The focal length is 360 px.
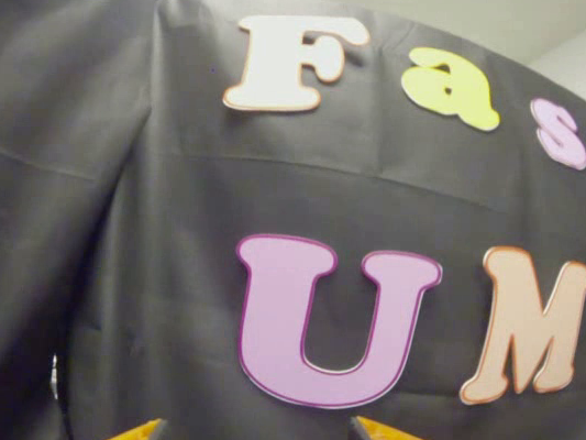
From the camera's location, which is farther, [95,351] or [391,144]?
[391,144]

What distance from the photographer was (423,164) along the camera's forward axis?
577 mm

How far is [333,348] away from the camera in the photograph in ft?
1.584

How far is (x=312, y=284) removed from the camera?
505 millimetres

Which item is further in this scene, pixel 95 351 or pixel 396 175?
pixel 396 175

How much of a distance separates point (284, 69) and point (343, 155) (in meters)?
0.231

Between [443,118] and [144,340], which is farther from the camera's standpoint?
[443,118]

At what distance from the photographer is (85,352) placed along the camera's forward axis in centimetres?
41.8

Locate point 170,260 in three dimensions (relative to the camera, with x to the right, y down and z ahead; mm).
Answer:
(-180, 65, 508)

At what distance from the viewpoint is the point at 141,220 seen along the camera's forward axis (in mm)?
512

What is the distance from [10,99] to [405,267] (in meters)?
0.579

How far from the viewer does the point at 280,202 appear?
53.9 cm

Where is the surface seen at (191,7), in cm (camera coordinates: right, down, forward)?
(-21.4, -57.8, 67.0)

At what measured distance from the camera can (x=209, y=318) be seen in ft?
1.612

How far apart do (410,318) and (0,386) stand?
0.557 metres

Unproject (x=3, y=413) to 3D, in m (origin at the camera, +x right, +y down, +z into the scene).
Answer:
(-0.343, 0.245, 0.259)

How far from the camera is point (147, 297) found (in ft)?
1.599

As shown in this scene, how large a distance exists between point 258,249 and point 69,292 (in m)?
0.281

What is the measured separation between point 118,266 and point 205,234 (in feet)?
0.461

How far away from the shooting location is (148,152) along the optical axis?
542 mm

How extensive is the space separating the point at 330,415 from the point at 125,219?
1.493 feet
